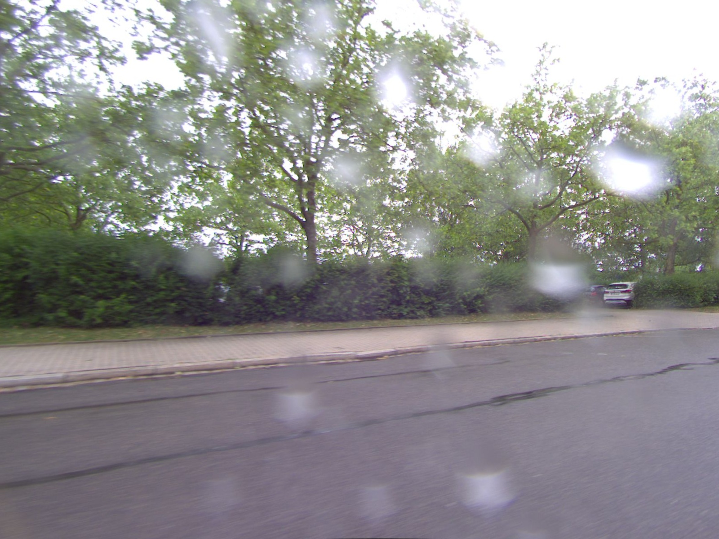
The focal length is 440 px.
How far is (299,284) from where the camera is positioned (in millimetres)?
13728

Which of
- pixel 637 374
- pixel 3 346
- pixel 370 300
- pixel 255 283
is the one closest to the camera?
pixel 637 374

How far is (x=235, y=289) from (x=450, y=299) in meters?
7.67

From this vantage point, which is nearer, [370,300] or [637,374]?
[637,374]

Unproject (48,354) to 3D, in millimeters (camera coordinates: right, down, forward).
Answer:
(-5806, 1534, 8599)

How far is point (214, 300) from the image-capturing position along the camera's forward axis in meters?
13.2

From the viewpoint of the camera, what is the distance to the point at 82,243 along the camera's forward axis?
37.9 ft

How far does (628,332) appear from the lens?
44.0 feet

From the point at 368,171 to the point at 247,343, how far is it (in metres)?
4.83

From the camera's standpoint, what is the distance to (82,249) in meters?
11.5

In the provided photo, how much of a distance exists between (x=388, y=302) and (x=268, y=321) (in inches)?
164

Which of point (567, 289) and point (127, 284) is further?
point (567, 289)

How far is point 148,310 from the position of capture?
40.1 feet

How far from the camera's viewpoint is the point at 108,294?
39.7 feet

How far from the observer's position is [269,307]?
44.1ft

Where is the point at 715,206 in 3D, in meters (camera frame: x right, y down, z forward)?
(18.60, -3.16, 22.23)

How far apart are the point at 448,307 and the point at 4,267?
13291 millimetres

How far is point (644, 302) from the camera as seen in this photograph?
2405 cm

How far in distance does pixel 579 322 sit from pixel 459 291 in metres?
4.26

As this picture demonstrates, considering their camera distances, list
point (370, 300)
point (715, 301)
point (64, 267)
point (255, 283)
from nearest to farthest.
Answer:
point (64, 267) < point (255, 283) < point (370, 300) < point (715, 301)

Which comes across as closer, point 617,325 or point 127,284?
point 127,284

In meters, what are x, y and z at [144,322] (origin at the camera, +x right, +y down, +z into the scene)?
(-5.76, 1.36, 12.19)

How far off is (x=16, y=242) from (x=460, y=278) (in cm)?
1351
